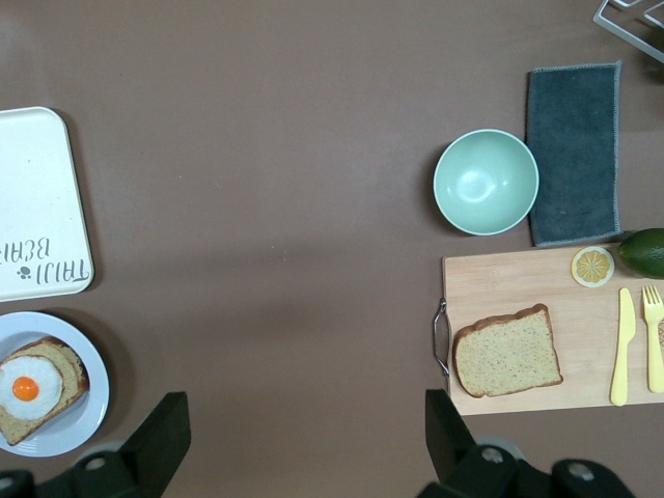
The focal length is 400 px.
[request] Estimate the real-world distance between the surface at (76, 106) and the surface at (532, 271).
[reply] ~68.0 centimeters
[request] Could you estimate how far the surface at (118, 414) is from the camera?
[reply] ~61.3 centimeters
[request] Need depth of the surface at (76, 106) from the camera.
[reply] ~55.6 centimeters
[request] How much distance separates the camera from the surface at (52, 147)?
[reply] ~56.1 centimeters
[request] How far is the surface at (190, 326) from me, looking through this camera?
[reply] ~59.1 centimeters
